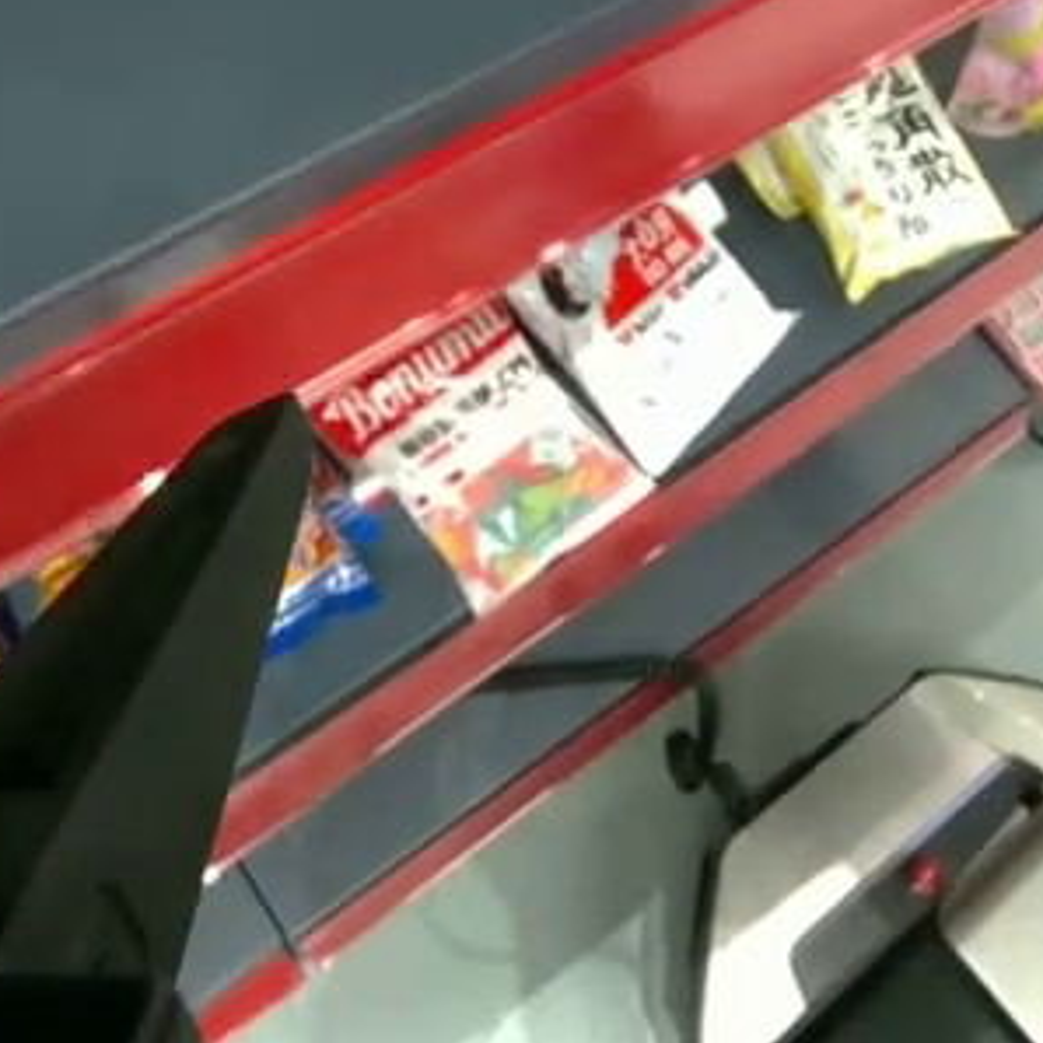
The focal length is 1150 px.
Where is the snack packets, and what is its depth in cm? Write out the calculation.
Position in the image: (607, 369)
Edges: (578, 388), (741, 266)
Span in the image = √((741 − 578)² + (388 − 266)²) = 204 px
Real span ≈ 12.6 cm
Distance = focal length × real span ÷ span in the image = 1150 × 12.6 ÷ 204 = 71.0 cm
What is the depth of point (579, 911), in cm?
107.9
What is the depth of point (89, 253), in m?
0.23
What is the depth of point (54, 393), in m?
0.22
